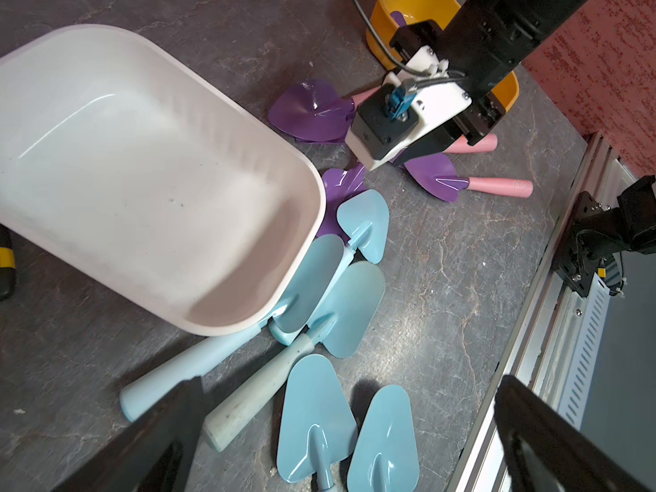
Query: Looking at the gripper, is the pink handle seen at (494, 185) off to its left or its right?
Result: Aligning the TCP with the pink handle seen at (494, 185) requires a shift to the right.
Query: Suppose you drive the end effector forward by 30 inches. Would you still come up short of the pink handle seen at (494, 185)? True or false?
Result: false
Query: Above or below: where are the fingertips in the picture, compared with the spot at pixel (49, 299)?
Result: The fingertips appear below the spot at pixel (49, 299) in the picture.
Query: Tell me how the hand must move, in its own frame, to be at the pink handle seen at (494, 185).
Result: The hand-frame displacement from the fingertips to the pink handle seen at (494, 185) is 8.6 inches right, 2.7 inches down and 14.0 inches forward.
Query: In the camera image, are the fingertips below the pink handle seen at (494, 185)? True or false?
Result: True.
